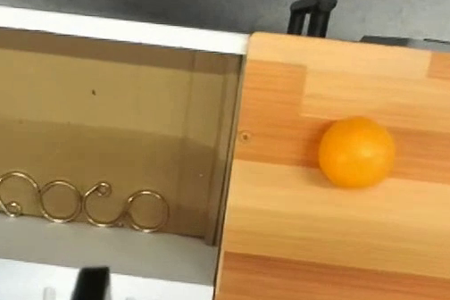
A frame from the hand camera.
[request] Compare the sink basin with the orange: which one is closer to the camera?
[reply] the orange
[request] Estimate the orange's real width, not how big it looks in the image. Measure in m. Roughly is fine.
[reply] 0.05 m
